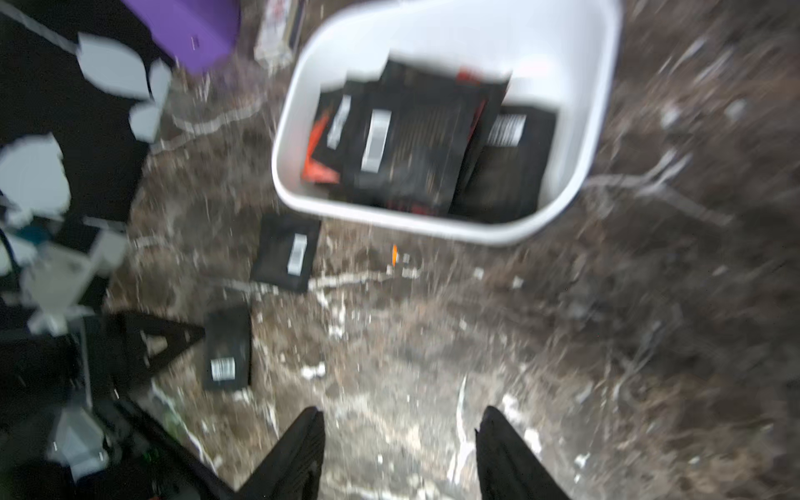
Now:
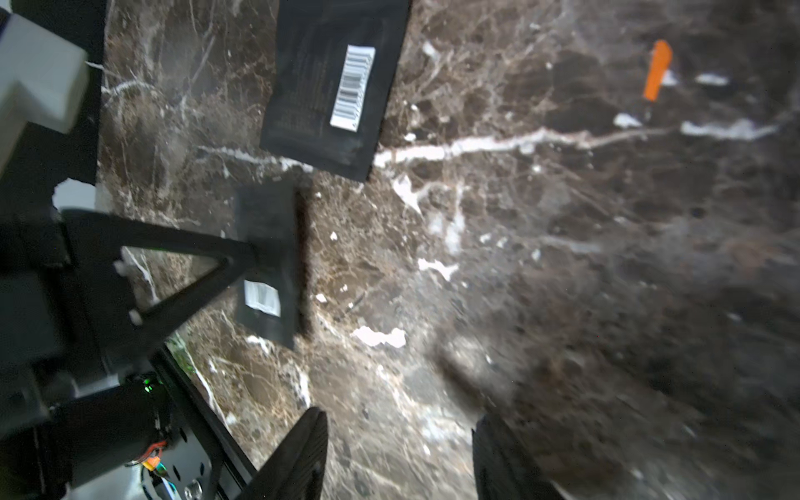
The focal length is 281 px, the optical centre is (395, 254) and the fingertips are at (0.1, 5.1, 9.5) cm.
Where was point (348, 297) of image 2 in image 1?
[297, 354]
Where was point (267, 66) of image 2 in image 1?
[254, 241]
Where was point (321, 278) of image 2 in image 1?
[283, 347]
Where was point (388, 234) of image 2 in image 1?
[316, 320]
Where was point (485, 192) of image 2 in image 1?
[351, 297]
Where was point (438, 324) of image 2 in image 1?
[338, 357]
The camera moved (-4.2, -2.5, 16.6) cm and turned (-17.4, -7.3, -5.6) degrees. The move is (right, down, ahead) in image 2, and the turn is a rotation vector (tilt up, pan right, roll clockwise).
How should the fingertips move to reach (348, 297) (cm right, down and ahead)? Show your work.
Match in image 1: (297, 354)
Lens distortion: small, but non-square pixels can throw off triangulation
Estimated depth ≈ 14.7 cm
Right of the camera ≈ -2.5 cm
Down from the camera ≈ 2.1 cm
Offset = (right, down, depth) - fingertips = (-2.5, 2.1, 14.7) - (0.1, 5.1, 9.5) = (-2.6, -3.0, 5.2) cm
Would closing now pinch that exact spot? no
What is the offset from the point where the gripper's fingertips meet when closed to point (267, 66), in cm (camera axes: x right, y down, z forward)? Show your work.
Match in image 1: (254, 241)
Lens distortion: small, but non-square pixels can throw off triangulation
Estimated depth ≈ 17.6 cm
Right of the camera ≈ -8.1 cm
Down from the camera ≈ -11.1 cm
Offset = (right, down, depth) - fingertips = (-8.1, -11.1, 17.6) - (0.1, 5.1, 9.5) = (-8.2, -16.2, 8.1) cm
Would closing now pinch that exact spot? no
